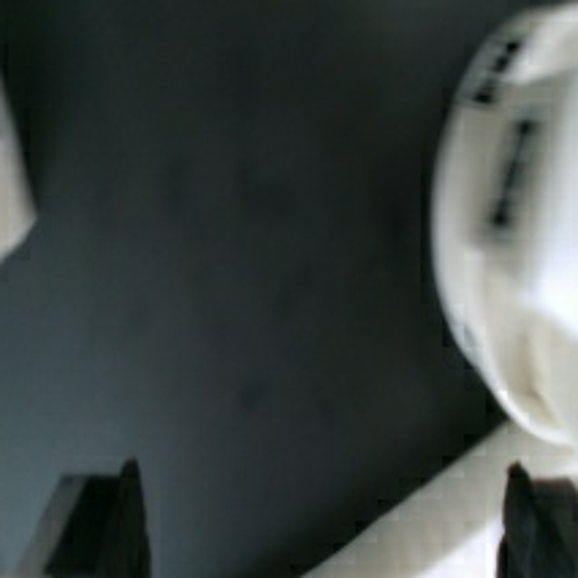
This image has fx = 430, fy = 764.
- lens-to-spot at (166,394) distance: 19.7 cm
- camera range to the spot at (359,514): 21.7 cm
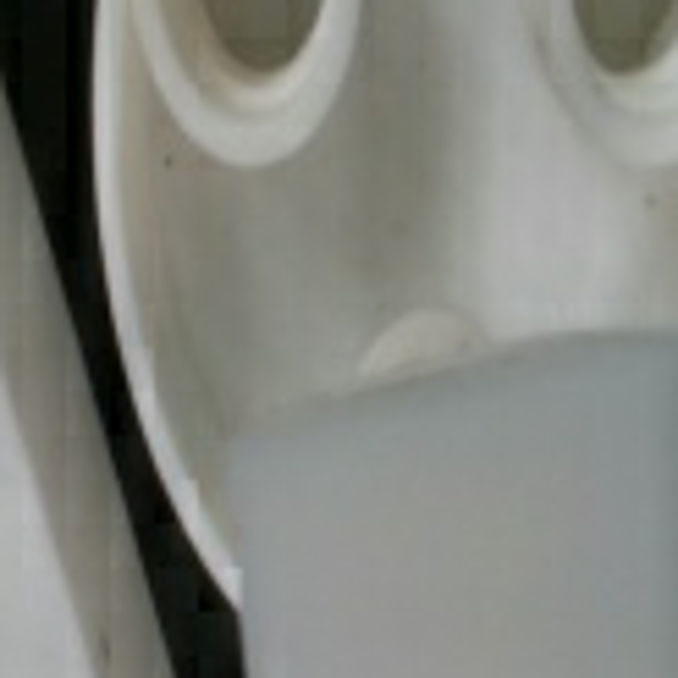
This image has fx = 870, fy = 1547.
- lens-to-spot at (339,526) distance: 6.7 cm
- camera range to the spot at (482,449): 6.6 cm
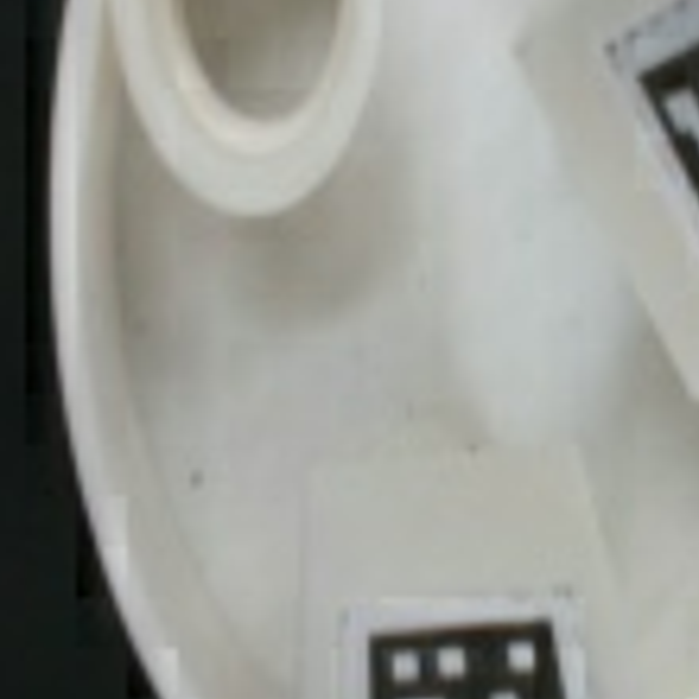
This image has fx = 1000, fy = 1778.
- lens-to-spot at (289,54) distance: 14.5 cm
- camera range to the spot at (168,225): 14.4 cm
